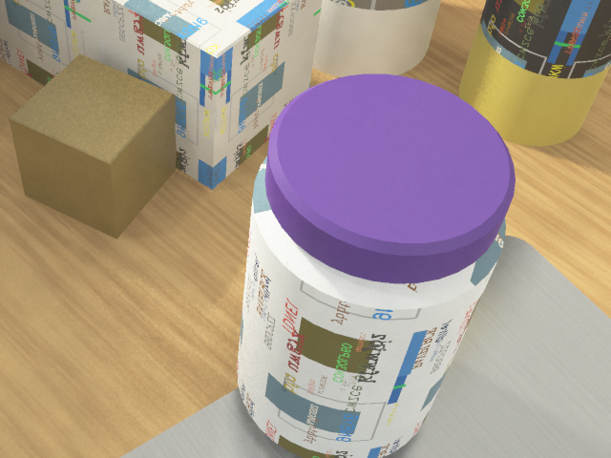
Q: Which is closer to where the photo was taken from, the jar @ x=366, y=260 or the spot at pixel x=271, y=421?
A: jar @ x=366, y=260
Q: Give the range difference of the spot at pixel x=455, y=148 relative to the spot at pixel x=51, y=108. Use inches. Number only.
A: -3.8
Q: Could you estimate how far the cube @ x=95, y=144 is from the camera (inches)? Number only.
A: 12.1
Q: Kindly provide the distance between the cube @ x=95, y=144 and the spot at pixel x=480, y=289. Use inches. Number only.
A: 6.0
